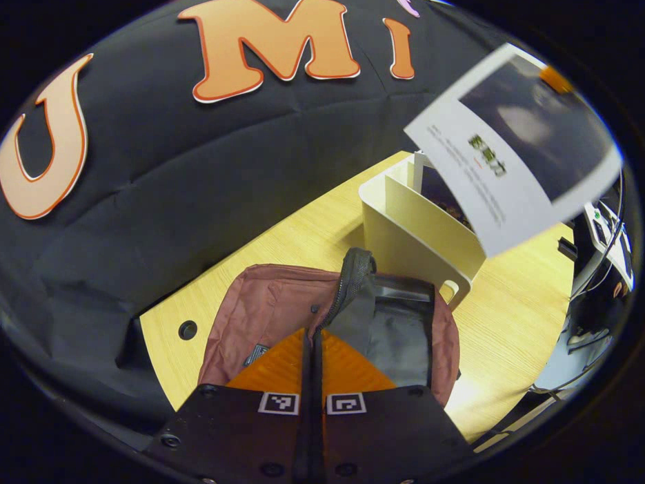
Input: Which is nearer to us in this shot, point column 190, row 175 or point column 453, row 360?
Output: point column 453, row 360
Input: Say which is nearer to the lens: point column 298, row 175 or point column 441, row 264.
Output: point column 441, row 264
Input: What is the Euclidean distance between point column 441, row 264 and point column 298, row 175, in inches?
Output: 14.7 in
